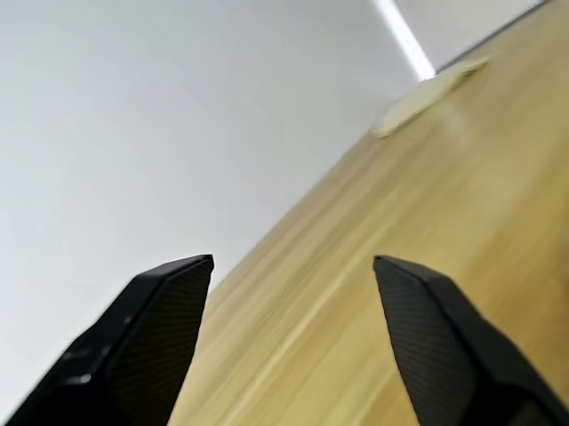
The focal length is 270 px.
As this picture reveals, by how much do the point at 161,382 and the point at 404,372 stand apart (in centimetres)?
6.7

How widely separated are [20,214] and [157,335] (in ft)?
1.846

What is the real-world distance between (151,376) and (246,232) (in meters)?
0.528

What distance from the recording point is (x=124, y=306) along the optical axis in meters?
0.061

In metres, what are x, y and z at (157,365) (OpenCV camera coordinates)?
(-0.031, 0.032, 0.064)

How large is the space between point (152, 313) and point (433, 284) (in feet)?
0.225

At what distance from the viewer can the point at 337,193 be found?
0.543m

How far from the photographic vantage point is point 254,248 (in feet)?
2.056

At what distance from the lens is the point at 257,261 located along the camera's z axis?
1.835 ft

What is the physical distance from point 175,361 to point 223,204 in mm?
509

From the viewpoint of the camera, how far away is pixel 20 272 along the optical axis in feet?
1.465

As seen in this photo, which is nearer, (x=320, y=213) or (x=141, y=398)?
(x=141, y=398)

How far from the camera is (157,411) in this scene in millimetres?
64

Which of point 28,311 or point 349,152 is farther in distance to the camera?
point 349,152

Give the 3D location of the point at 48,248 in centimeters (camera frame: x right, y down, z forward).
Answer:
(-40.7, 3.0, 45.9)

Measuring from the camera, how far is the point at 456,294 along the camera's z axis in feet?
0.216

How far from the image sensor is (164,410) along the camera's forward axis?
0.220ft

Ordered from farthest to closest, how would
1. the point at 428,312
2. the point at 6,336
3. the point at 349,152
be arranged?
the point at 349,152 > the point at 6,336 > the point at 428,312

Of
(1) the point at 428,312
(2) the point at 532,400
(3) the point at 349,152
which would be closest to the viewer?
(2) the point at 532,400

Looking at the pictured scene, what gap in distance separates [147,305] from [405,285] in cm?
6.8

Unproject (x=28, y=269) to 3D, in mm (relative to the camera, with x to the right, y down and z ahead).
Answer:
(-435, 65, 451)

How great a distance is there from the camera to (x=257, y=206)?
590 millimetres

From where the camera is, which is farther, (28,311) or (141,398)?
(28,311)
